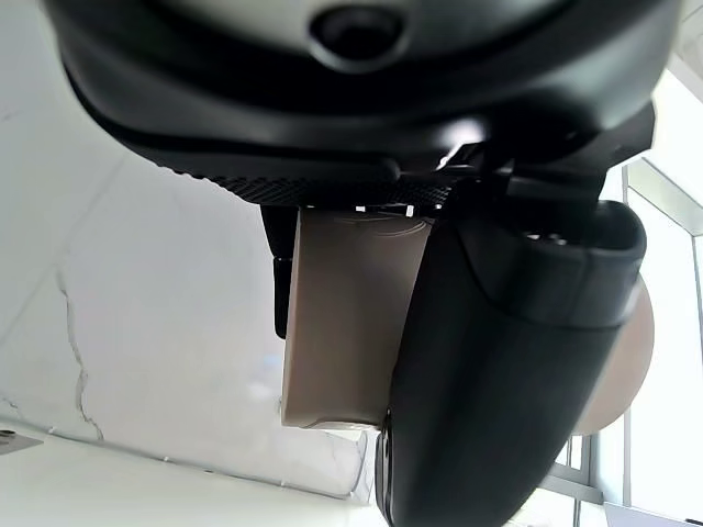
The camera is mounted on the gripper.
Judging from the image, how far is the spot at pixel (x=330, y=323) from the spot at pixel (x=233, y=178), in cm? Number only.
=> 4
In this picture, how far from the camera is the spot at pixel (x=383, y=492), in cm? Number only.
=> 9
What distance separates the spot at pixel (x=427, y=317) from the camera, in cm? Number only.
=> 8
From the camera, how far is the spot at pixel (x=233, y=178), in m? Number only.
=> 0.07
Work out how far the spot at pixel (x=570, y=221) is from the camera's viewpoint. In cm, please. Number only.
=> 6
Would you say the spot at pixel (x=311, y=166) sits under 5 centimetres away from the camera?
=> No
